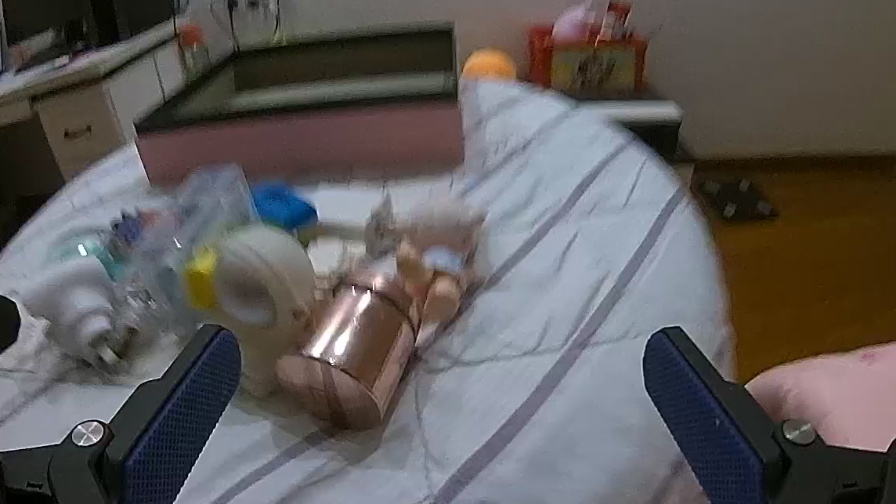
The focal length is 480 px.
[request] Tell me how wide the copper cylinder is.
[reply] about 4.0 cm
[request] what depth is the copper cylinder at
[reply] about 16.5 cm
